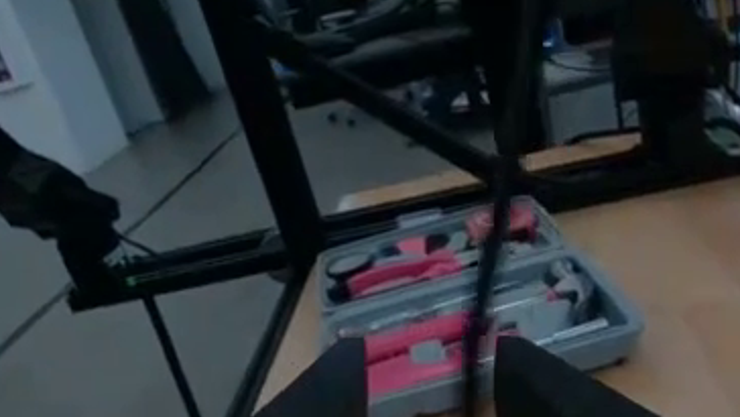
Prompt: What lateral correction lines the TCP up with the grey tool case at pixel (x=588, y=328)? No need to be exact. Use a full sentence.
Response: Lining my fingers up with the grey tool case at pixel (x=588, y=328) takes a sideways move of 5 inches right.

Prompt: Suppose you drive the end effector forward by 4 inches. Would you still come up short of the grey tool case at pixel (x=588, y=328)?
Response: yes

